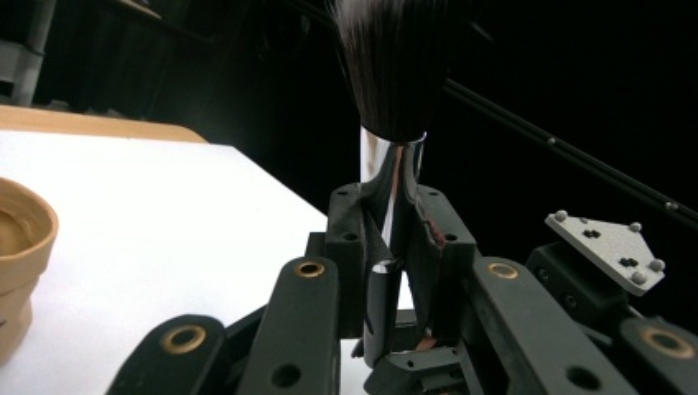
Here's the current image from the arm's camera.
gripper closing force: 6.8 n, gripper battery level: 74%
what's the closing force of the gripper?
the gripper's closing force is 6.8 n.
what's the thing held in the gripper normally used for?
putting on makeup powder
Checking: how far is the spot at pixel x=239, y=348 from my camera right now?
Around 6 centimeters
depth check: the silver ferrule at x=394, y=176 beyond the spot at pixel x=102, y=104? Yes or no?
No
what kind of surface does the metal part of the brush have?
it's smooth and shiny, with mirror-like reflections.
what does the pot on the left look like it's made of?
terracotta or clay
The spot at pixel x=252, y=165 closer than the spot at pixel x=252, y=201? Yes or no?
No
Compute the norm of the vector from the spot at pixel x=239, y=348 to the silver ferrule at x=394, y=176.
Around 5 centimeters
